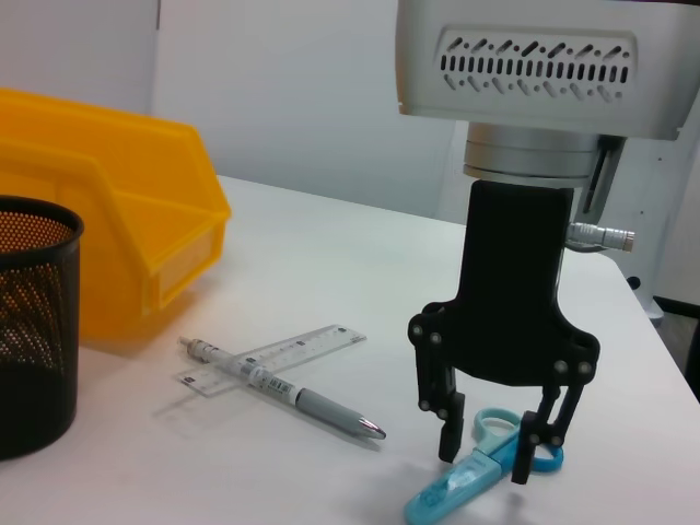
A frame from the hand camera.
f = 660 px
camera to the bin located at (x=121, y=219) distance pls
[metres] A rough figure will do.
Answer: approximately 0.38 m
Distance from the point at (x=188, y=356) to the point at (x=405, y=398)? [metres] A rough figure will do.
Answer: approximately 0.14 m
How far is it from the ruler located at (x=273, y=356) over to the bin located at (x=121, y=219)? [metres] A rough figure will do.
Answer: approximately 0.13 m
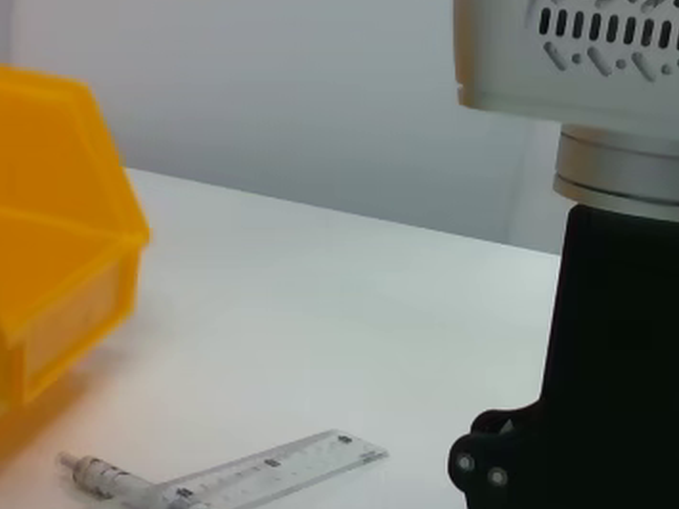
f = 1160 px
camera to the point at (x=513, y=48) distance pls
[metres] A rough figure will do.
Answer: approximately 0.23 m
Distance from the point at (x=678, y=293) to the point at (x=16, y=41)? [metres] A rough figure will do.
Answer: approximately 0.73 m
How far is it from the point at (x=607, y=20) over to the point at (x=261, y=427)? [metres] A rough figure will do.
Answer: approximately 0.30 m
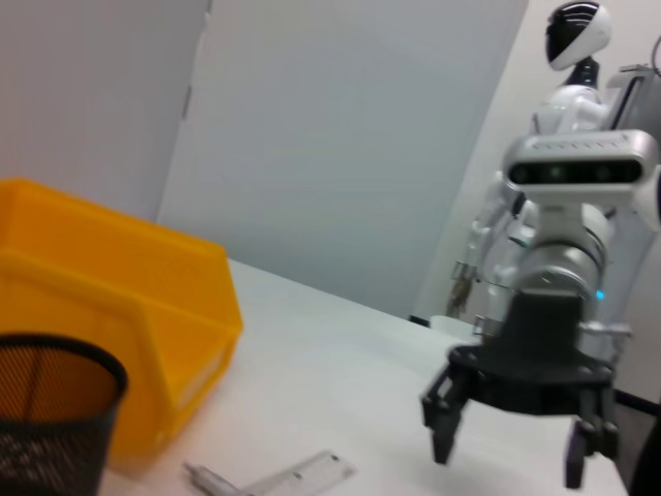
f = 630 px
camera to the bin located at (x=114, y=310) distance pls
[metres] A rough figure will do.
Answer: approximately 0.37 m
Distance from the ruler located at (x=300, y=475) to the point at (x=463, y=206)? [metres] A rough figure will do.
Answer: approximately 2.24 m
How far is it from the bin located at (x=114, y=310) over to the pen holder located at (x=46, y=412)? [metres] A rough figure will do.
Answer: approximately 0.07 m
